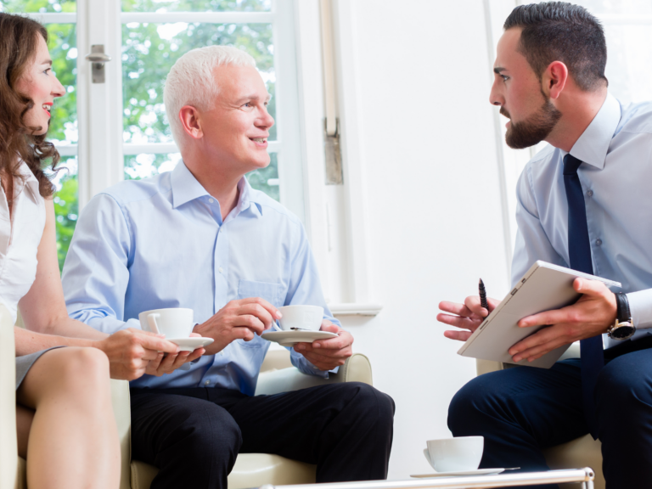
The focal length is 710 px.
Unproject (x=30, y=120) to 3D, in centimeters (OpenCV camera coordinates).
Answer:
(-64, -27, 151)

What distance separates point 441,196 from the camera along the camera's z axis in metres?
2.50

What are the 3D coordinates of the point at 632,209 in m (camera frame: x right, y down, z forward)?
(0.71, -0.08, 1.66)

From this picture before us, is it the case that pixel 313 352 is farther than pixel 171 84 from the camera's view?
No

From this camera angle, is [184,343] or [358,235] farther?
[358,235]

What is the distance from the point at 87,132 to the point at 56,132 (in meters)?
0.12

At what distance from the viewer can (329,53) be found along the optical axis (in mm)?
2524

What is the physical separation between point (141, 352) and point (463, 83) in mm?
1764

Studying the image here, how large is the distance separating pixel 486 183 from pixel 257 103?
100 centimetres

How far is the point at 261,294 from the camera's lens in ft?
5.98

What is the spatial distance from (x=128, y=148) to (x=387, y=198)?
91 cm

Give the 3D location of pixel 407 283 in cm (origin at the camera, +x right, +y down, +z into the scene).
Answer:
(28, 13, 243)

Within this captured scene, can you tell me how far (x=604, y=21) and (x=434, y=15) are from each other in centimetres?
68

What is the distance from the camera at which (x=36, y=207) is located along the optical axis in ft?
4.86

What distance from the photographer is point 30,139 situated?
1569mm

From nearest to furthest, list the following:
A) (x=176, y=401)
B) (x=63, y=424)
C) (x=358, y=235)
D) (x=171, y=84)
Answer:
1. (x=63, y=424)
2. (x=176, y=401)
3. (x=171, y=84)
4. (x=358, y=235)

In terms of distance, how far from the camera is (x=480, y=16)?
2.64m

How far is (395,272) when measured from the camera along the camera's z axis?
95.5 inches

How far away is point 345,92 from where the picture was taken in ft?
8.14

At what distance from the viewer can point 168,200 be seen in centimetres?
182

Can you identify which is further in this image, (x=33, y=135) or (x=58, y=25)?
(x=58, y=25)

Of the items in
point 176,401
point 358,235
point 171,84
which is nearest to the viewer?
point 176,401

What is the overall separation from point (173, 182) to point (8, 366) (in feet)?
2.88
